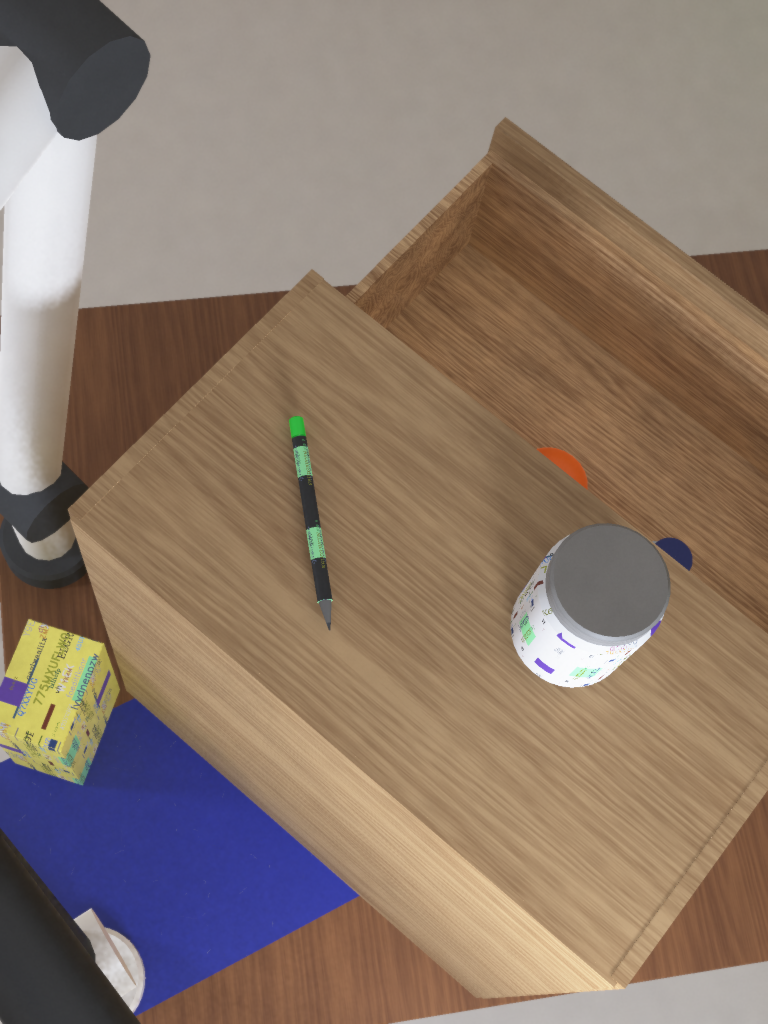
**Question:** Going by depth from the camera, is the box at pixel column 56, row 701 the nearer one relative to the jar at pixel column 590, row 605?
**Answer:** nope

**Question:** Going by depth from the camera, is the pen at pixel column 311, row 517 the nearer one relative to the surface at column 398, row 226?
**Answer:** yep

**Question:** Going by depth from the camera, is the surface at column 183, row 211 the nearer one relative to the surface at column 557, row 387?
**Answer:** nope

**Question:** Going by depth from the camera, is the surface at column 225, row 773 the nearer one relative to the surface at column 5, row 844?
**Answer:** nope

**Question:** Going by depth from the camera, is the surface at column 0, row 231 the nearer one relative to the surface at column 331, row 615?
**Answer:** nope

